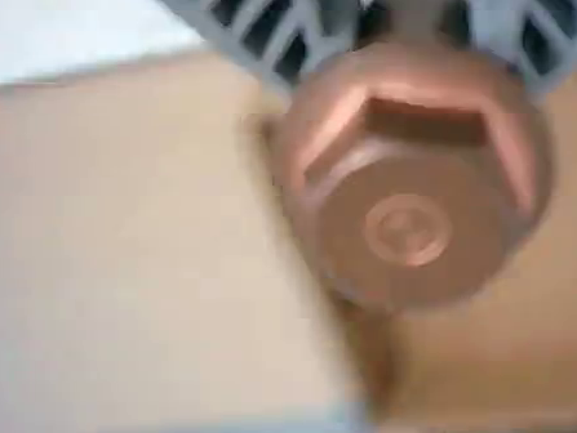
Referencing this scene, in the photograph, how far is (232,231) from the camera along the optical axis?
402 mm

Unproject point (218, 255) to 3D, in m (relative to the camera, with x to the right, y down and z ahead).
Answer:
(-0.048, 0.027, 0.399)

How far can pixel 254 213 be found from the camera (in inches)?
15.90

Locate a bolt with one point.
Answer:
(412,181)

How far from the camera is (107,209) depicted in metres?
0.395

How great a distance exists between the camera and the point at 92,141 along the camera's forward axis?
39.5 cm

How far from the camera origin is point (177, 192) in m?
0.400

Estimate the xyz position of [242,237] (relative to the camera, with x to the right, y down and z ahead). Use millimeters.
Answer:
(-32, 15, 403)

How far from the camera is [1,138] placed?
0.394 meters

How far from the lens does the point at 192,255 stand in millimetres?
397

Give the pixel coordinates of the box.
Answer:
[81,250]

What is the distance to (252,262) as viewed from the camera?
401 millimetres
